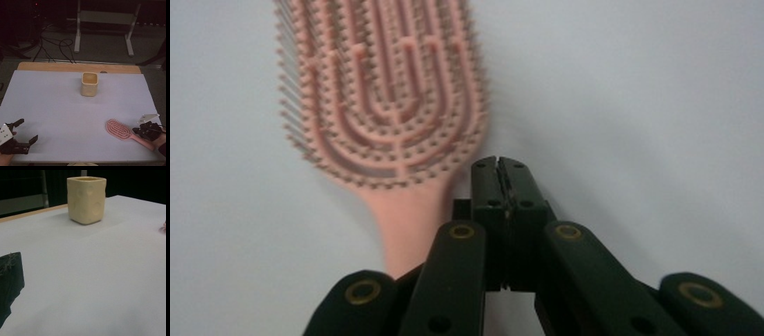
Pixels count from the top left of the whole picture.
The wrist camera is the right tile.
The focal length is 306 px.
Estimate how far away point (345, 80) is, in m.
0.118
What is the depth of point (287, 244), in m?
0.113
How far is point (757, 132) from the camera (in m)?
0.134
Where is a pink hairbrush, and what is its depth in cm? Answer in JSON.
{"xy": [381, 98], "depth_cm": 11.7}
